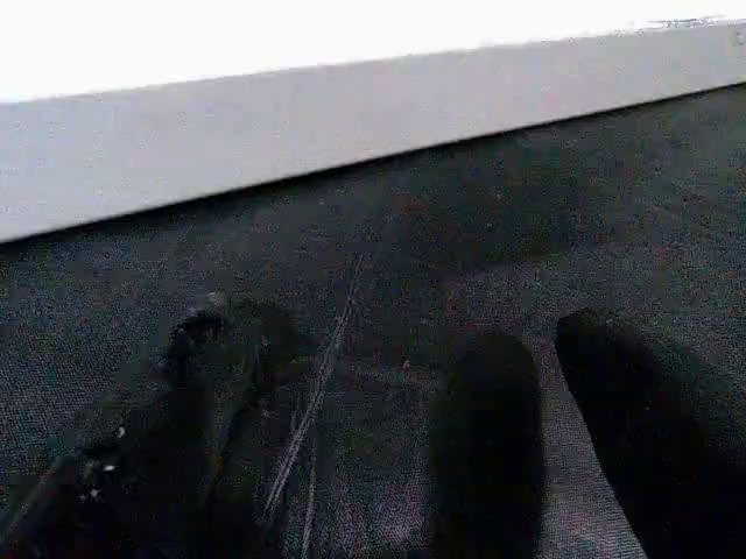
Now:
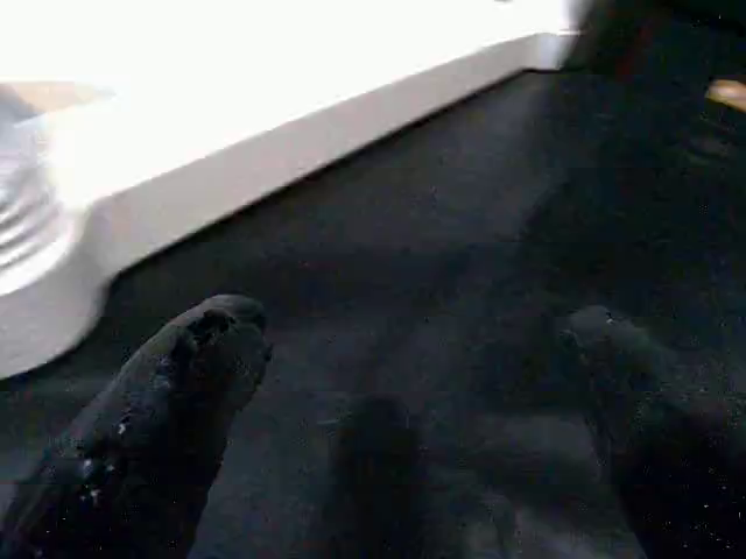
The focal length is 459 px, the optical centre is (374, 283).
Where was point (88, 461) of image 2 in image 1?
on the gripper
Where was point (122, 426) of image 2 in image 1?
on the gripper
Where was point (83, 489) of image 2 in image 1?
on the gripper
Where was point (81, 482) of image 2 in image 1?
on the gripper
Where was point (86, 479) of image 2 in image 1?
on the gripper
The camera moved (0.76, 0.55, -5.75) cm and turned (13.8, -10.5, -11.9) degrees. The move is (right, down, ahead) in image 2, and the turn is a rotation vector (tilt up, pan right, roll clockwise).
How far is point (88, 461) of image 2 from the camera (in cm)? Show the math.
Same point in image 1: it moves with the camera, so can't triangulate
Estimated depth ~ 5.8 cm
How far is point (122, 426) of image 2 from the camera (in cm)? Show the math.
Same point in image 1: it moves with the camera, so can't triangulate
Estimated depth ~ 6.3 cm
